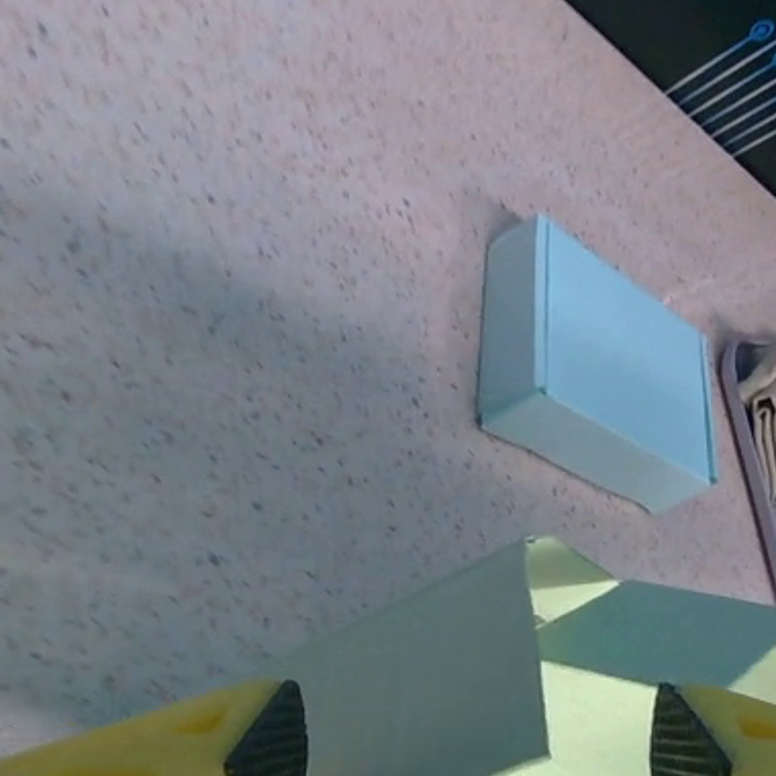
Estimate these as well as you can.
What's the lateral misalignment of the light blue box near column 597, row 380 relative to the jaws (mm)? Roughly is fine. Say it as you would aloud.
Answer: Right: fifty-eight millimetres
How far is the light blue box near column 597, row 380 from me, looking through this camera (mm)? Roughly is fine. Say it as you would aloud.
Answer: Three hundred ninety-six millimetres
